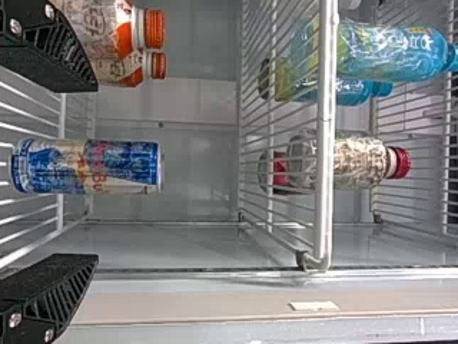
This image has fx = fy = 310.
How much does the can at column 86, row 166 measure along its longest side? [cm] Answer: 13.5 cm
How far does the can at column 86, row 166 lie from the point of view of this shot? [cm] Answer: 28.4 cm
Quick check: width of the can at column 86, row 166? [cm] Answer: 5.2 cm
